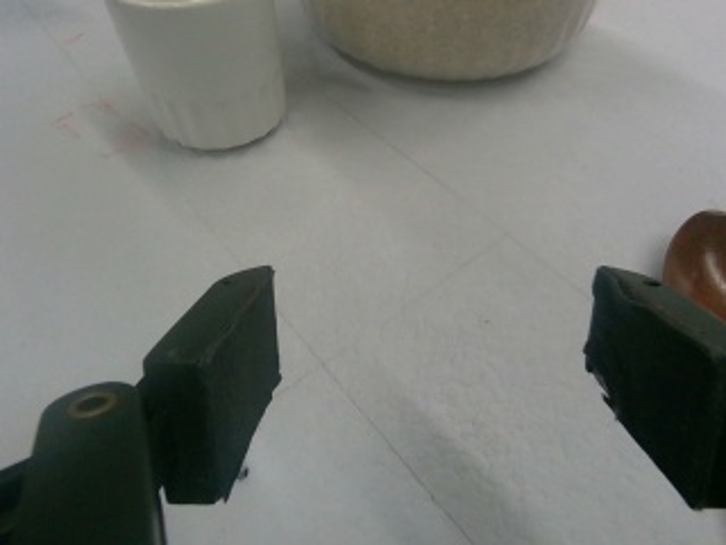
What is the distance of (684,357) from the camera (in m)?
0.07

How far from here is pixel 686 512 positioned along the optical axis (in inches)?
5.33

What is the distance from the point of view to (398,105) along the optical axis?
254mm

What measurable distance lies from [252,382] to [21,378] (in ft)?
0.41

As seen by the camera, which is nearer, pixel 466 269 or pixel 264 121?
pixel 466 269

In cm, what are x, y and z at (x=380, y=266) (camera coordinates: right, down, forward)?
(0.7, -0.2, 19.1)

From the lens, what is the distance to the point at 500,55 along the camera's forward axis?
234 millimetres

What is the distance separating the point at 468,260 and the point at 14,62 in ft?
0.90

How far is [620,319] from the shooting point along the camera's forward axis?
85 millimetres

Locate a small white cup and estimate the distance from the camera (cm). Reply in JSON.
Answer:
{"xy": [203, 69], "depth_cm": 19.5}

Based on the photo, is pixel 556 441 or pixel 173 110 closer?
pixel 556 441

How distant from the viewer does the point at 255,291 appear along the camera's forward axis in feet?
0.29

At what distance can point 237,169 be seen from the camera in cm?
22.5

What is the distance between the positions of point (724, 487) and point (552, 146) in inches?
7.64

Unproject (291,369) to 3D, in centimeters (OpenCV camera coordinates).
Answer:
(-2.3, 3.2, 16.6)

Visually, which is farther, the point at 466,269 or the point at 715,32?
the point at 715,32

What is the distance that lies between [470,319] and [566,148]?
112 millimetres

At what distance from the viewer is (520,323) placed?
0.17 metres
